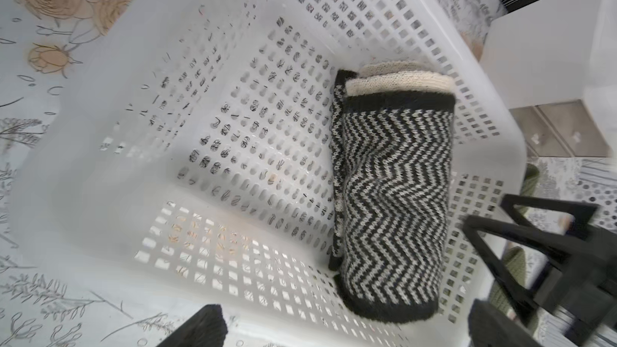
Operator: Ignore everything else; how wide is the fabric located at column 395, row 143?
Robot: Something like 12 cm.
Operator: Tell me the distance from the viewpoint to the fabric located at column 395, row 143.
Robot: Roughly 23 cm.
